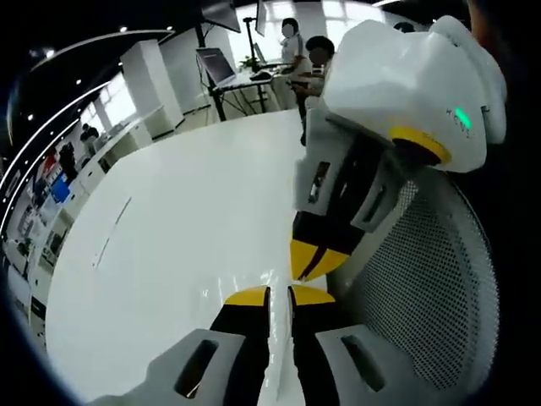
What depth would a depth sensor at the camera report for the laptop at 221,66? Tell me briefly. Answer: Maybe 73.7 centimeters.
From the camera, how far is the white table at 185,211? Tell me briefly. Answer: 36.6 centimeters.
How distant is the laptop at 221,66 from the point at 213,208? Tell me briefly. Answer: It's about 86.7 centimeters.
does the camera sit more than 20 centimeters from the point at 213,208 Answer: yes
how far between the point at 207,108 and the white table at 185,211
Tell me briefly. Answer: Roughly 482.7 centimeters.
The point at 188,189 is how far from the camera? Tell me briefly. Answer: Around 42.3 centimeters.
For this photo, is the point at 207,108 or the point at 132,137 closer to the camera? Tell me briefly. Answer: I'd say the point at 132,137.
